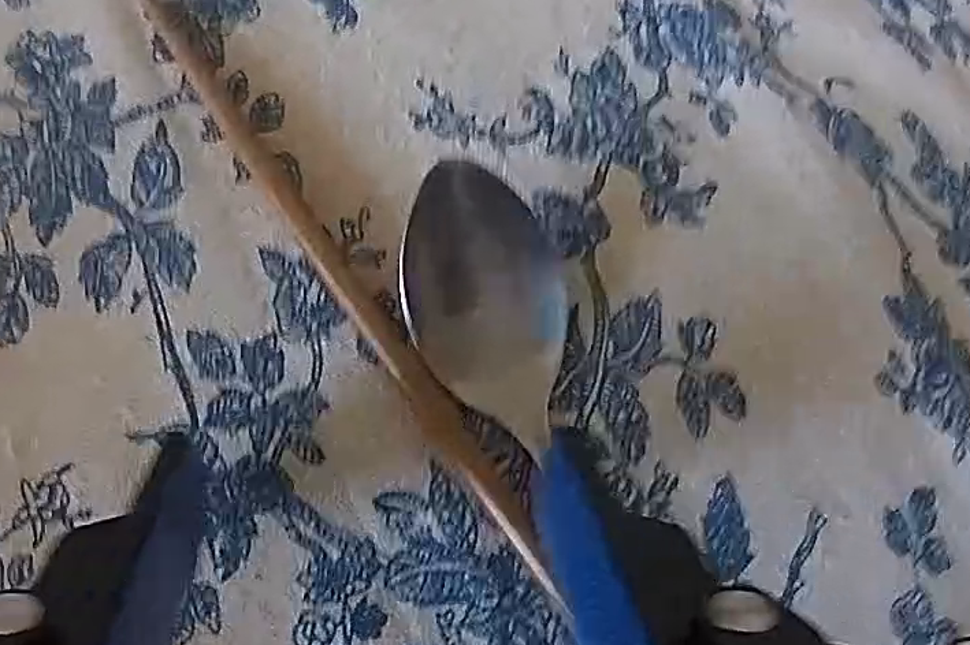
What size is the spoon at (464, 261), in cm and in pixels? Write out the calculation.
Physical span ≈ 4.4 cm
Edges: (418, 186), (550, 401)
Apparent span = √((550 - 418)² + (401 - 186)²) = 252 px
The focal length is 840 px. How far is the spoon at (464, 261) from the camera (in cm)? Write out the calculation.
Distance = focal length · physical span / apparent span = 840 · 4.4 / 252 = 14.7 cm
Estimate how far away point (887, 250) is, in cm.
16.5
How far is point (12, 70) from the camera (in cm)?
16.8
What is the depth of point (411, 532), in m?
0.13
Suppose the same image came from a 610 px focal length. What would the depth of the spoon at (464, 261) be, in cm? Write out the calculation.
Distance = focal length · physical span / apparent span = 610 · 4.4 / 252 = 10.7 cm
